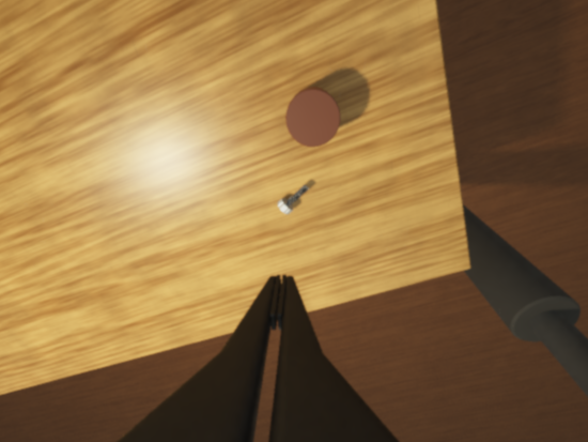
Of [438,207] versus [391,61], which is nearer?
[391,61]

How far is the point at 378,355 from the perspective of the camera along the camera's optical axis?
1.43 m

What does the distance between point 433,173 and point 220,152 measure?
23.6cm

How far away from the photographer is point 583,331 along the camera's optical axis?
126.7 centimetres

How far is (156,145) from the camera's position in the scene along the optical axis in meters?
0.30

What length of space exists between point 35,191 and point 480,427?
2.46m

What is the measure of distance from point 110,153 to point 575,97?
122.2 centimetres

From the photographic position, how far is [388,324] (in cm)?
131.3

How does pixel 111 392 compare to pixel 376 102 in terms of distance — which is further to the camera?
pixel 111 392

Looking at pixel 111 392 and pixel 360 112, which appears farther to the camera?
pixel 111 392

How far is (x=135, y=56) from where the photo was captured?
0.26 meters

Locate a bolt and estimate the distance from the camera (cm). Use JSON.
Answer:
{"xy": [290, 201], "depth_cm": 31.1}

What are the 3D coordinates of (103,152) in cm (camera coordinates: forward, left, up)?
(31.0, 20.8, 7.5)

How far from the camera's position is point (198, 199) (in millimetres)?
331

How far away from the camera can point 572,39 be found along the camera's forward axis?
74.4cm

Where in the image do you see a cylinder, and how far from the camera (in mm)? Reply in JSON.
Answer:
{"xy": [312, 117], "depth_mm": 238}

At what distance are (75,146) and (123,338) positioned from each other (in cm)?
31.5

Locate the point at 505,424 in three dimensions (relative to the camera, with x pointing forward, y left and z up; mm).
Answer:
(1680, -1355, -1297)

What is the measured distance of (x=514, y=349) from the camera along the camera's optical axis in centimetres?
135.1
